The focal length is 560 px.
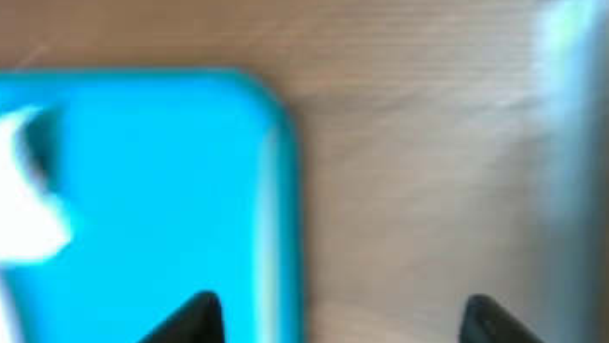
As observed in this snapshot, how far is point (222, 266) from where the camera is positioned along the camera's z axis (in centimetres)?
33.9

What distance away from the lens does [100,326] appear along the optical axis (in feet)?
1.32

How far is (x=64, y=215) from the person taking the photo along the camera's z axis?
394 mm

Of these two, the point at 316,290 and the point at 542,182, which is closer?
the point at 542,182

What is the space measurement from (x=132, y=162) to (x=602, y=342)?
0.28 metres

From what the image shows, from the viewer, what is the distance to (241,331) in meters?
0.34

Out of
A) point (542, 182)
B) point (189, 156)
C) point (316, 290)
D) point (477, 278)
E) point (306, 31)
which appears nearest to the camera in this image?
point (542, 182)

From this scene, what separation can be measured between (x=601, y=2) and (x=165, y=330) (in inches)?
8.56

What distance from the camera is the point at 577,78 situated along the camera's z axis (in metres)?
0.23

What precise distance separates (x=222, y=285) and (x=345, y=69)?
0.15m

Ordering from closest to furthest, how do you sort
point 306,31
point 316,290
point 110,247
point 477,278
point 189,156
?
point 477,278
point 306,31
point 316,290
point 189,156
point 110,247

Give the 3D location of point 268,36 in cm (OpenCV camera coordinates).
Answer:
(-1.9, -7.4, 30.1)

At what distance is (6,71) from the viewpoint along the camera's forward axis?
1.359 ft

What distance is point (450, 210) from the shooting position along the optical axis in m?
0.27

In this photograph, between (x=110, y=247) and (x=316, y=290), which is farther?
(x=110, y=247)

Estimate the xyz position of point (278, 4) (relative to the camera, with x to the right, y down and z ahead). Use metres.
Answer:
(-0.014, -0.090, 0.294)

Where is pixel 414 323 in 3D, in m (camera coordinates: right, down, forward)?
(0.056, 0.076, 0.287)

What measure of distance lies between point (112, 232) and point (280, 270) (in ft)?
0.43

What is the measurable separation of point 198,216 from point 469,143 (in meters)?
0.17

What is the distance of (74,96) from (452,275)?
267 mm

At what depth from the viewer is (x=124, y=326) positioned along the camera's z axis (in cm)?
38.9

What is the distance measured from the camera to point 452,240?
26.9 cm
